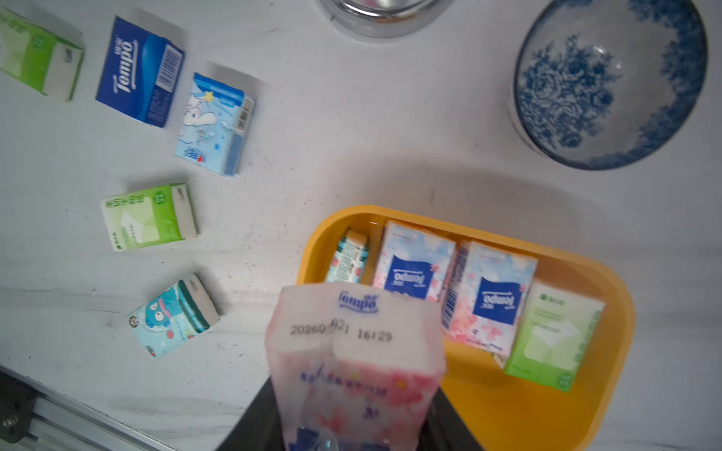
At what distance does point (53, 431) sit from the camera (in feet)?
1.018

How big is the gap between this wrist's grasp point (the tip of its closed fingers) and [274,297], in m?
0.191

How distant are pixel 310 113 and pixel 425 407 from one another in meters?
0.237

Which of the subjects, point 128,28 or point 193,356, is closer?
point 128,28

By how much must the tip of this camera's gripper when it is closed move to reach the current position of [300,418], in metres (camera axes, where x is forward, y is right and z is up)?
(-0.024, -0.015, 0.000)

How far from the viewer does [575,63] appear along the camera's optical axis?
0.214 meters

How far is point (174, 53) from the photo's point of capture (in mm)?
236

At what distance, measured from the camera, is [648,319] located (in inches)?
9.37

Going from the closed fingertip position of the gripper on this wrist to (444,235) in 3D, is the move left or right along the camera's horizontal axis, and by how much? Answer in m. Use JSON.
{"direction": "right", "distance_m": 0.074}

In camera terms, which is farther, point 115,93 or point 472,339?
point 115,93

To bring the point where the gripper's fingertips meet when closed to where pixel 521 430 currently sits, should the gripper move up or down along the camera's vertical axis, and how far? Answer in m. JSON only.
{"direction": "down", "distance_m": 0.116}

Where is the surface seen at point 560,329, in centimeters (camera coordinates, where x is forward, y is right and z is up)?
(18.6, 15.4, -7.2)

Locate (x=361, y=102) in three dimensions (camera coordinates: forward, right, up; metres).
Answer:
(0.239, 0.010, 0.109)

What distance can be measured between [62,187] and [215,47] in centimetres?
22.2

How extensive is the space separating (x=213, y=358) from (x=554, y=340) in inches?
12.75

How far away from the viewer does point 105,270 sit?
281 millimetres

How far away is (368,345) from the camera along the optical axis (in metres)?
0.066

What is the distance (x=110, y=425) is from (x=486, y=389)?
433 millimetres

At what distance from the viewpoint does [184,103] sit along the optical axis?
0.255 meters

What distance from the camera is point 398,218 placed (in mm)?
186

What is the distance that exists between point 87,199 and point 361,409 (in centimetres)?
36.3

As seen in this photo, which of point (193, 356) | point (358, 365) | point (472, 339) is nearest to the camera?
point (358, 365)

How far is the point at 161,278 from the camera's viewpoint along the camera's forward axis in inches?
10.87

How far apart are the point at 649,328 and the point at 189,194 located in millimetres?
467

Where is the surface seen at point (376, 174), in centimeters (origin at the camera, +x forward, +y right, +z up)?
(24.5, 2.5, 4.6)

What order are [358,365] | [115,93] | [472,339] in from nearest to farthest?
[358,365]
[472,339]
[115,93]
